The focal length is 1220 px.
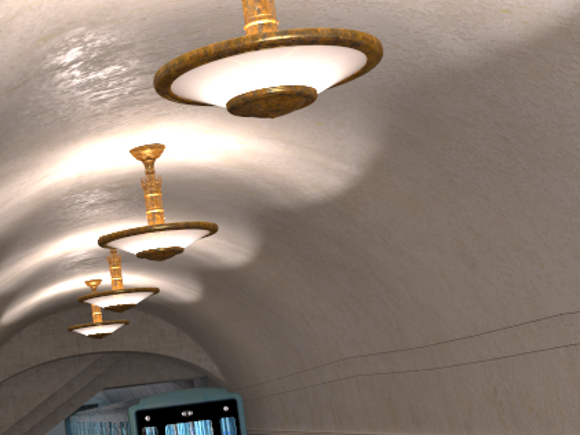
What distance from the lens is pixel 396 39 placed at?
7.24 metres

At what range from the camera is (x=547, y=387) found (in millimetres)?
9811

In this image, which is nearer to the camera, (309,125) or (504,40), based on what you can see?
(504,40)

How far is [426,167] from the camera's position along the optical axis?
30.0 feet

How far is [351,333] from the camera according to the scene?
14.4m

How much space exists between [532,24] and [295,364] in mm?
11831

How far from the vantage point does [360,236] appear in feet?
38.0

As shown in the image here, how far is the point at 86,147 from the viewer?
375 inches

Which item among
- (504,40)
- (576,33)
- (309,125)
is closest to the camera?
(576,33)

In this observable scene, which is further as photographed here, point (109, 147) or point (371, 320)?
point (371, 320)

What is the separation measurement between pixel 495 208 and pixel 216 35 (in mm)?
2709

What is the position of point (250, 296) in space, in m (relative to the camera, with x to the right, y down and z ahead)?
(-0.56, 1.11, 17.19)

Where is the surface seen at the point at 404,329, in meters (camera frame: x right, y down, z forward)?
(1.15, 1.14, 12.56)

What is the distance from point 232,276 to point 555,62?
10188mm

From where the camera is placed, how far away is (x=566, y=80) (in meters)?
6.88

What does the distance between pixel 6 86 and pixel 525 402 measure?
5.50 m

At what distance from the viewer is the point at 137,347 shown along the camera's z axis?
2414cm

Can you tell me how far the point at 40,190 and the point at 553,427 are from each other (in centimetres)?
465

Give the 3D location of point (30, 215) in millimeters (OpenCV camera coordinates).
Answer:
(-2436, -23, 11343)

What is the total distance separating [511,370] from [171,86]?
5890 millimetres

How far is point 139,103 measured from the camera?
8625 millimetres

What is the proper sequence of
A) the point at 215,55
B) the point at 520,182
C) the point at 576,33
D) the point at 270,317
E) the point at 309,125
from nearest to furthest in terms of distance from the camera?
the point at 215,55
the point at 576,33
the point at 520,182
the point at 309,125
the point at 270,317

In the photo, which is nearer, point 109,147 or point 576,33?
point 576,33
